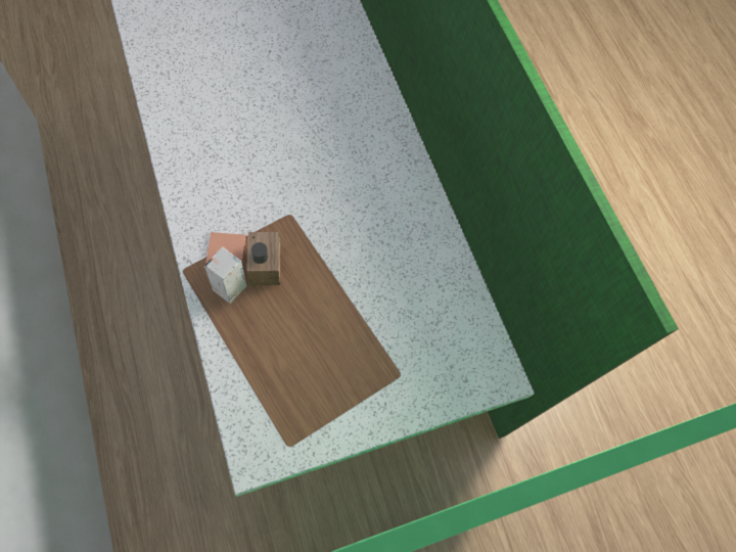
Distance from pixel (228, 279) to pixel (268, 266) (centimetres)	8.0
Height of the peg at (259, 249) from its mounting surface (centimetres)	3.0
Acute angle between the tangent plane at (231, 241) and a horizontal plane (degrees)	0
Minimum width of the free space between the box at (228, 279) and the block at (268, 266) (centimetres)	0.6
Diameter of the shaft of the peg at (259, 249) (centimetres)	2.8
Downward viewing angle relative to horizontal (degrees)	66
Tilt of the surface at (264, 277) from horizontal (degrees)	90
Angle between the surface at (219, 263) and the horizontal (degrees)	0
